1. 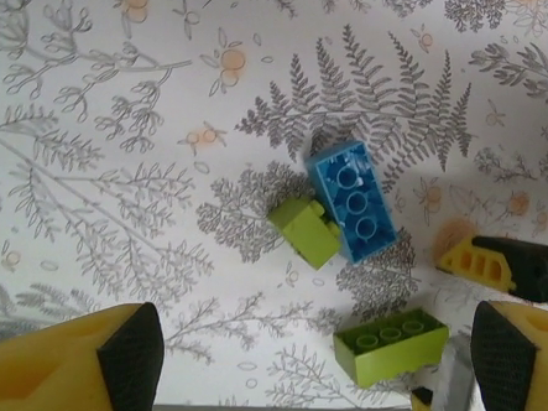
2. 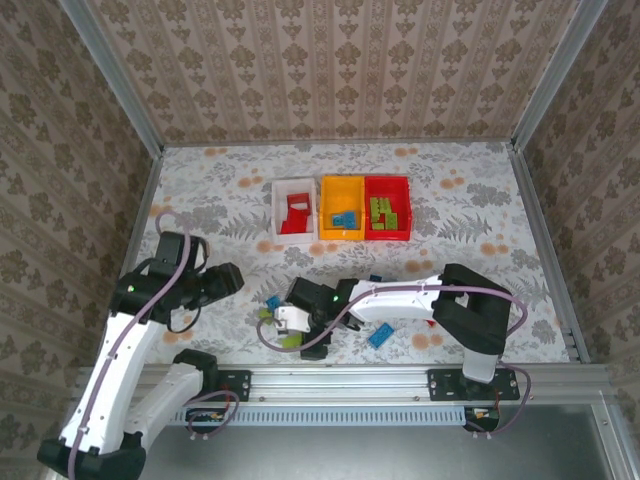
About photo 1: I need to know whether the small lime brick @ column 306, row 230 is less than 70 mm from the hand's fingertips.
No

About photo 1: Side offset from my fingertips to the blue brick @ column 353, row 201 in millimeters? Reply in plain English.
24 mm right to line up with the blue brick @ column 353, row 201.

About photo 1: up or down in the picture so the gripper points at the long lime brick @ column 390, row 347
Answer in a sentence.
Move down in the image.

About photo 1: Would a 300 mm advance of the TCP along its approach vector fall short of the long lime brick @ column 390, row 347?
No

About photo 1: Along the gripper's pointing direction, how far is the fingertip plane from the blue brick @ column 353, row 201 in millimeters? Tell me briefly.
About 169 mm along the axis.

